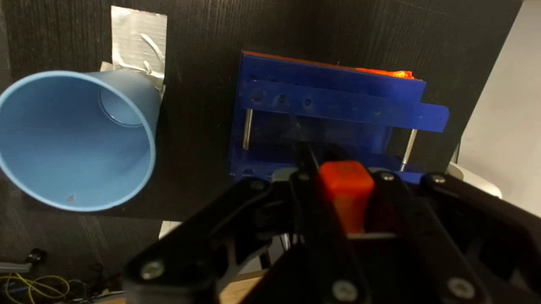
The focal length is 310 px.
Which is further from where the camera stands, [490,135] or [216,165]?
[490,135]

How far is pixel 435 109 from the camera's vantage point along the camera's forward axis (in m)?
0.27

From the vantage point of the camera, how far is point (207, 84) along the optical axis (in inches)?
12.60

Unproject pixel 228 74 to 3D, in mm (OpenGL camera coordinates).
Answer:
(-43, 81, -319)

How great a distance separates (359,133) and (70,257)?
150.6 centimetres

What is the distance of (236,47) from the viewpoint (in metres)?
0.31

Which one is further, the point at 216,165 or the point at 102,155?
the point at 216,165

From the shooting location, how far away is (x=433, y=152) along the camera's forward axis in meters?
0.38

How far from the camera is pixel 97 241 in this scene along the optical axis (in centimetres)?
136.5

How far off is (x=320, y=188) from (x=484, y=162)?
137.8cm

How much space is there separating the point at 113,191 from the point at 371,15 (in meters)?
0.29

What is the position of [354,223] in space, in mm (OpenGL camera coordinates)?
(34, -29, -128)

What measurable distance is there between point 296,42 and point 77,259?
151.4 centimetres

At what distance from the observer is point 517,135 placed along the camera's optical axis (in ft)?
3.55

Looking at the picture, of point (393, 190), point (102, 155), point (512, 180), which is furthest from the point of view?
point (512, 180)

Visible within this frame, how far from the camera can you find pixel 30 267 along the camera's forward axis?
1346 mm

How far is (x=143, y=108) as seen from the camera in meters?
0.20

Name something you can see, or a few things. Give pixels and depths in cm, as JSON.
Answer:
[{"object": "orange handle", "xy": [346, 182], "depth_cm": 12.4}]
